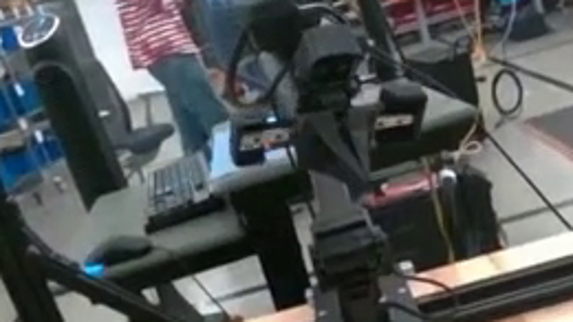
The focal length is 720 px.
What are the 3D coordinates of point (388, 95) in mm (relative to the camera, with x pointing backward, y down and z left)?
(-670, -58, -95)

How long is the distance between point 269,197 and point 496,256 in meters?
0.46

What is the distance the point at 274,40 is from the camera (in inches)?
26.14

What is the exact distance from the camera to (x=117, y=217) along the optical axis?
5.946ft

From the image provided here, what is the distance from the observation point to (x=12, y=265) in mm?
835

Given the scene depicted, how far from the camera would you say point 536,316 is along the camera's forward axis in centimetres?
86.4

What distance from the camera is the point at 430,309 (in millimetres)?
942

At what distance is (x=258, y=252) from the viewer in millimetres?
1366

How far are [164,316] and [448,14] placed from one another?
15.614 feet

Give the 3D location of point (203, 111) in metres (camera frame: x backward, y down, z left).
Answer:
(-2.798, -0.183, 0.318)

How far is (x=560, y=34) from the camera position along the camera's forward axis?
5750mm

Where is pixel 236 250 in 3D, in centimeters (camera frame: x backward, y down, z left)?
(-138.4, 17.7, 9.6)

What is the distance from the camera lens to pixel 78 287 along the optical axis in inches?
34.32

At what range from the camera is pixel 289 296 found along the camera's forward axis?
1.36 meters
